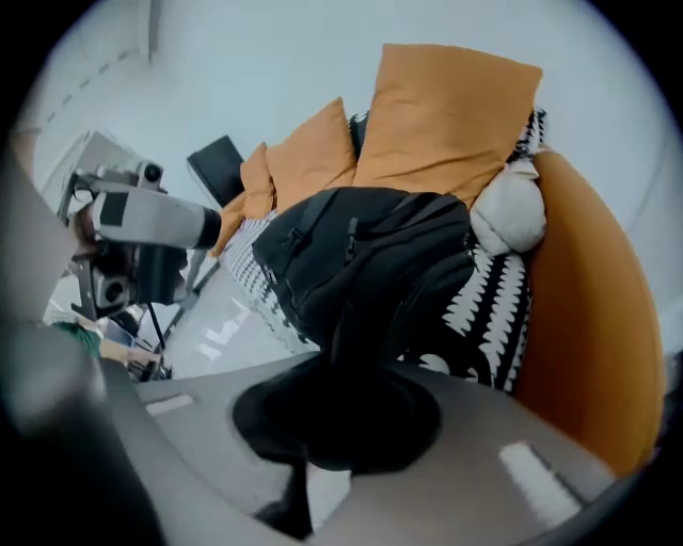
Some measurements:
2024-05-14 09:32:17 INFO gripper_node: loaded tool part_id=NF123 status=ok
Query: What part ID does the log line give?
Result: NF123
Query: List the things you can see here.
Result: There are orange cushions, a black bag, patterned fabric, a round white fluffy object, an orange sofa arm, a grey mechanical device and part of a gripper.
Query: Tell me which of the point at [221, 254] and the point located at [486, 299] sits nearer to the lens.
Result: point located at [486, 299]
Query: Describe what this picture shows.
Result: A fisheye view from a gripper shows a black bag on a sofa with orange cushions and black-and-white patterned fabric, with some robotic equipment to the left.
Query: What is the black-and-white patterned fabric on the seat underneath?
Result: It is under the black bag.
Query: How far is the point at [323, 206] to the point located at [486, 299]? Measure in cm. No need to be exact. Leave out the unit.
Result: 34
